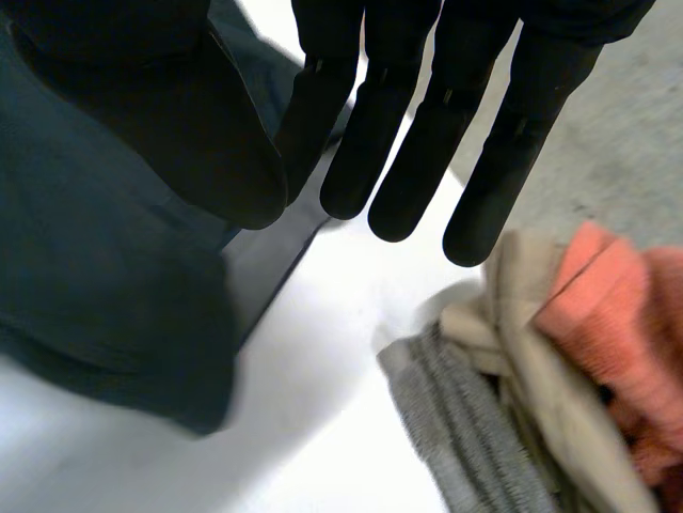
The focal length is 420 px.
Looking through the camera, the spot at (540, 422) is about 8.5 inches away.
Measured from the camera, the closer of the spot at (37, 213) and the spot at (379, 312) is the spot at (37, 213).
The distance from the camera to the spot at (97, 357) is 6.9 inches.
Along the optical axis, the spot at (284, 247) is offset behind the spot at (116, 419) by 4.8 inches.
The distance from the spot at (284, 247) to the spot at (37, 213) is 5.6 inches.
The range from the camera to the spot at (599, 330) is 7.8 inches.
